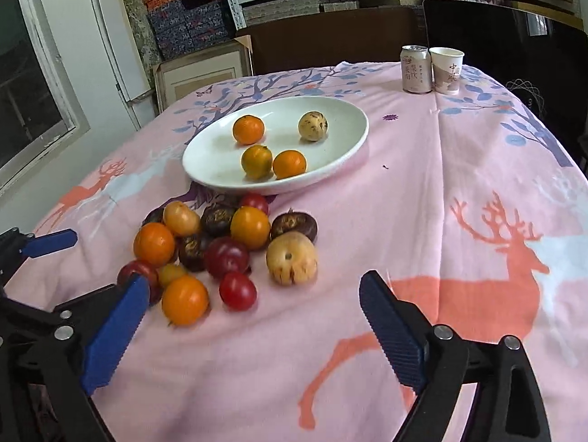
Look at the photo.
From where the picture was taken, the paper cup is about 37.2 centimeters away.
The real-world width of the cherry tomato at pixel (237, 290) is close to 3.0 centimeters.
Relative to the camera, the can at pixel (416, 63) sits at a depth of 41.6 centimeters.
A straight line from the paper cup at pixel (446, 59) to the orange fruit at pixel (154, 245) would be 54.6 centimeters long.
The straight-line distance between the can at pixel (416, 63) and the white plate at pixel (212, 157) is 41.2 centimeters.
